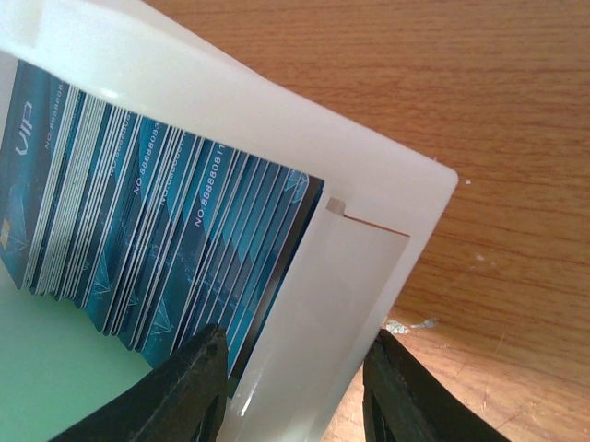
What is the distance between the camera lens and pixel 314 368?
3.51 inches

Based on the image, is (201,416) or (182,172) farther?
(182,172)

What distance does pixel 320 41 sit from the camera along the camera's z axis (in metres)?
0.111

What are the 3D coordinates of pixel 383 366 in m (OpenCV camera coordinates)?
(0.018, 0.030, 0.074)

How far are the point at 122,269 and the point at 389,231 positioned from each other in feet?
0.314

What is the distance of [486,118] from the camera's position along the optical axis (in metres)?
0.095

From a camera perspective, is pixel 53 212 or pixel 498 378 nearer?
pixel 498 378

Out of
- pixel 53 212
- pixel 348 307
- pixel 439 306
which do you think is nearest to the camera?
pixel 348 307

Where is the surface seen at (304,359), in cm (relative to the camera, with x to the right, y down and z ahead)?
(0.2, 3.4, 8.8)

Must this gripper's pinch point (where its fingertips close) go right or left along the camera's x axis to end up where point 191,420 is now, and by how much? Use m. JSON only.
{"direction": "left", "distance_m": 0.022}

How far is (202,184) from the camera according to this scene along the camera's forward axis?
0.109 m

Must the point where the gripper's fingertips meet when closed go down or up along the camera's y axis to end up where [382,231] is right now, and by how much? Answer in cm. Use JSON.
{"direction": "up", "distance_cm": 3.0}

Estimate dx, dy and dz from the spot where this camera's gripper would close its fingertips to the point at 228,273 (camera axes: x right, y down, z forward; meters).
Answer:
(-0.022, -0.016, 0.013)

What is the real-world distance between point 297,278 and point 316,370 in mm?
26

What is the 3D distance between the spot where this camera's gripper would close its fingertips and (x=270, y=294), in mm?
16

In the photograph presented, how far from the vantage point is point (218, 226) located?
4.27 inches

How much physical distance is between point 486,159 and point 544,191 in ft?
0.053

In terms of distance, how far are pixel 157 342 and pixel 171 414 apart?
0.242ft

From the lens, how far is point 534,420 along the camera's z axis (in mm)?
97

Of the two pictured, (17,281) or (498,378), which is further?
(17,281)

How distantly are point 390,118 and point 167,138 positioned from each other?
0.224 feet

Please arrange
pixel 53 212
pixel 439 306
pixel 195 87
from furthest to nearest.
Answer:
pixel 53 212
pixel 439 306
pixel 195 87

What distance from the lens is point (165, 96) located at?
0.200 ft

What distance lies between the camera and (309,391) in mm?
92

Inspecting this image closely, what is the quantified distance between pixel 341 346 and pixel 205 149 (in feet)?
0.221

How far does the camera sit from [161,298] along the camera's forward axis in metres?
0.121

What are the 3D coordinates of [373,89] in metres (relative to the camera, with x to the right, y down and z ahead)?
(0.023, -0.038, 0.106)
